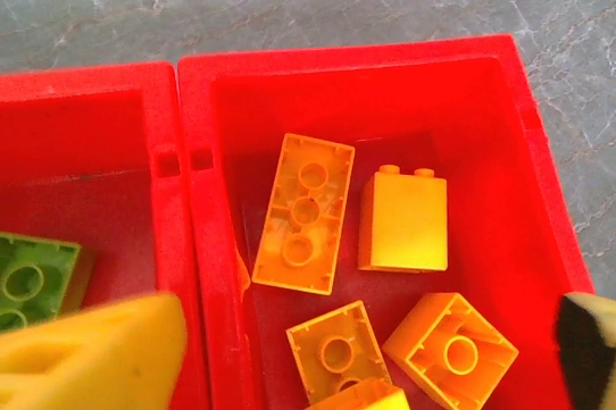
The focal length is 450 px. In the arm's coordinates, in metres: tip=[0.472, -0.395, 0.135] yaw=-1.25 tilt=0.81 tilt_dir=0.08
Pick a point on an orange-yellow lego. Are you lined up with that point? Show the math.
Orange-yellow lego: pixel (304, 219)
Going straight down, the gripper lands at: (313, 313)
Gap right in the image ≈ -0.005 m
Gap up in the image ≈ 0.036 m
Image right, in the arm's axes = (cos(yaw), sin(yaw)) = (cos(-1.25), sin(-1.25)) = (0.315, -0.949)
Image up, in the arm's axes = (-sin(yaw), cos(yaw)) = (0.949, 0.315)
Move = gap right × image right + gap up × image up = -0.005 × (0.315, -0.949) + 0.036 × (0.949, 0.315) = (0.033, 0.016) m
New position = tip + move = (0.472, -0.395) + (0.033, 0.016) = (0.505, -0.379) m
Distance to move = √(0.033² + 0.016²) = 0.037 m
Lined up (within 0.02 m)? 0.037 ≥ 0.02, so no
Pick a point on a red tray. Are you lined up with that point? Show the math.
Red tray: pixel (448, 106)
Going straight down, the gripper lands at: (313, 313)
Gap right in the image ≈ 0.053 m
Gap up in the image ≈ 0.084 m
Image right, in the arm's axes = (cos(yaw), sin(yaw)) = (cos(-1.25), sin(-1.25)) = (0.315, -0.949)
Image up, in the arm's axes = (-sin(yaw), cos(yaw)) = (0.949, 0.315)
Move = gap right × image right + gap up × image up = 0.053 × (0.315, -0.949) + 0.084 × (0.949, 0.315) = (0.096, -0.024) m
New position = tip + move = (0.472, -0.395) + (0.096, -0.024) = (0.568, -0.419) m
Distance to move = √(0.096² + (-0.024)²) = 0.099 m
Lined up (within 0.02 m)? 0.099 ≥ 0.02, so no
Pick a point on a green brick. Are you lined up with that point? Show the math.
Green brick: pixel (43, 272)
Going straight down, the gripper lands at: (313, 313)
Gap right in the image ≈ -0.099 m
Gap up in the image ≈ 0.015 m
Image right, in the arm's axes = (cos(yaw), sin(yaw)) = (cos(-1.25), sin(-1.25)) = (0.315, -0.949)
Image up, in the arm's axes = (-sin(yaw), cos(yaw)) = (0.949, 0.315)
Move = gap right × image right + gap up × image up = -0.099 × (0.315, -0.949) + 0.015 × (0.949, 0.315) = (-0.017, 0.099) m
New position = tip + move = (0.472, -0.395) + (-0.017, 0.099) = (0.455, -0.296) m
Distance to move = √((-0.017)² + 0.099²) = 0.100 m
Lined up (within 0.02 m)? 0.100 ≥ 0.02, so no
